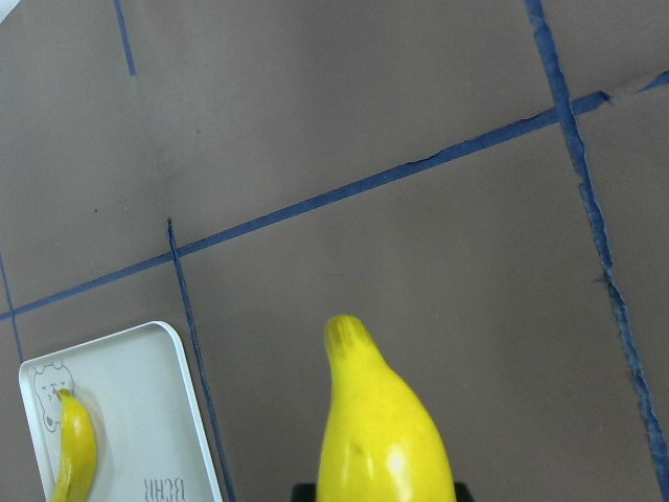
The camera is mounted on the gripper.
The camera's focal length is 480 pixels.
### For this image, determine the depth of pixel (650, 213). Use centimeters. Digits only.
29.2

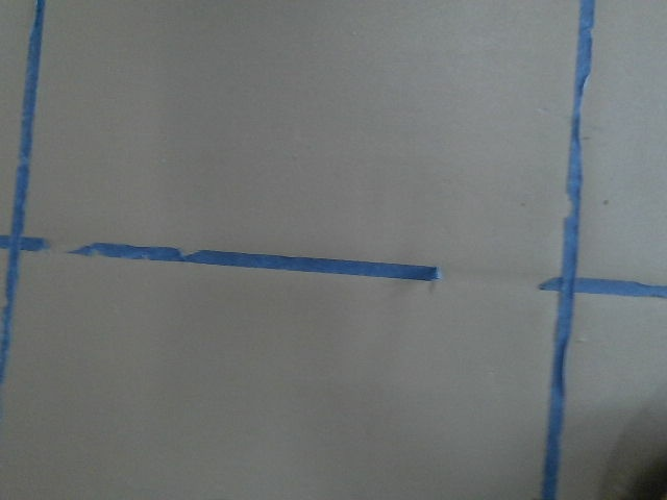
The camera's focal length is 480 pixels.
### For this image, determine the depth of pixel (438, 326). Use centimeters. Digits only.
33.1

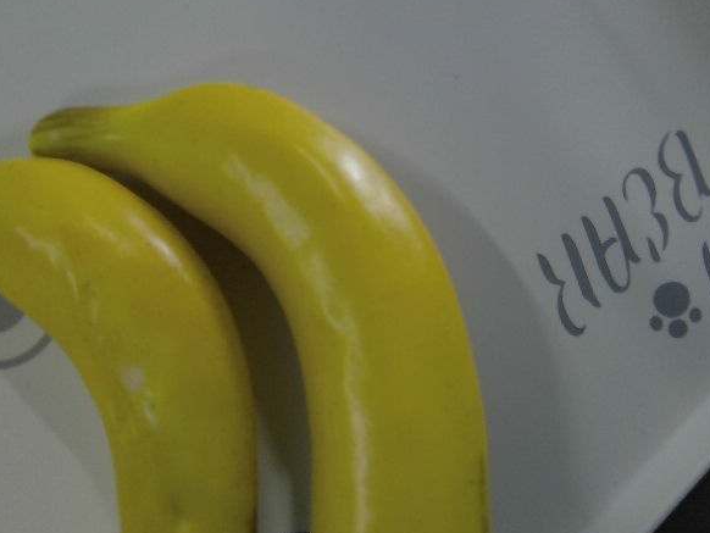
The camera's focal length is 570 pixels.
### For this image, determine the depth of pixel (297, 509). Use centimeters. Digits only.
16.2

